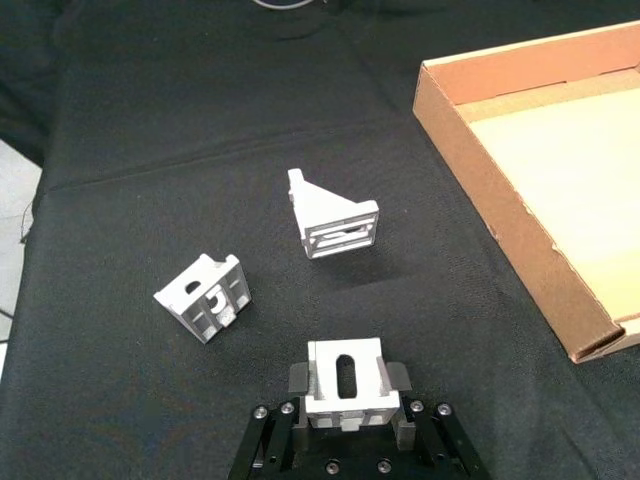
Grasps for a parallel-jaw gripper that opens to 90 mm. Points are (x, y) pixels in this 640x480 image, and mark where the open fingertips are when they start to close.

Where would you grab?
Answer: [[273, 219], [391, 221]]

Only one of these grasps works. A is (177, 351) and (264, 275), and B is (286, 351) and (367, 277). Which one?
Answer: A

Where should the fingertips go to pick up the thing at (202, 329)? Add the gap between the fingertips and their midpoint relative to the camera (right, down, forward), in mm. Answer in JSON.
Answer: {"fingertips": [[174, 342], [266, 282]], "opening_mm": 53, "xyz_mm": [-48, 35, 196]}

